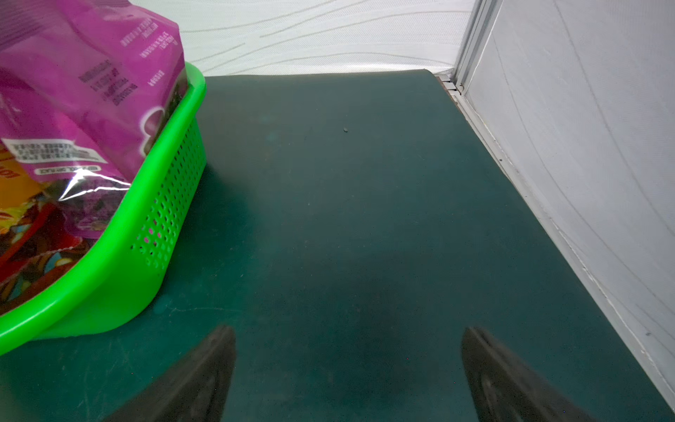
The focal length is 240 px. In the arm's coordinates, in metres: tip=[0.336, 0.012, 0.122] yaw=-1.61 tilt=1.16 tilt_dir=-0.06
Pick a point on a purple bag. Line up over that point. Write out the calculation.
Purple bag: pixel (84, 84)
Where the gripper would land: (338, 377)
Error right in the image ~ -0.160 m
Error up in the image ~ 0.122 m
Image right, in the arm's axes = (cos(yaw), sin(yaw)) = (cos(-1.61), sin(-1.61)) = (-0.039, -0.999)
Image up, in the arm's axes = (-sin(yaw), cos(yaw)) = (0.999, -0.039)
Move = error right * image right + error up * image up = -0.160 * (-0.039, -0.999) + 0.122 * (0.999, -0.039) = (0.128, 0.155) m
New position = tip + move = (0.336, 0.012) + (0.128, 0.155) = (0.464, 0.167) m
Length of the move = sqrt(0.128**2 + 0.155**2) = 0.201 m
Lined up to begin with (within 0.02 m)? 0.201 >= 0.02, so no
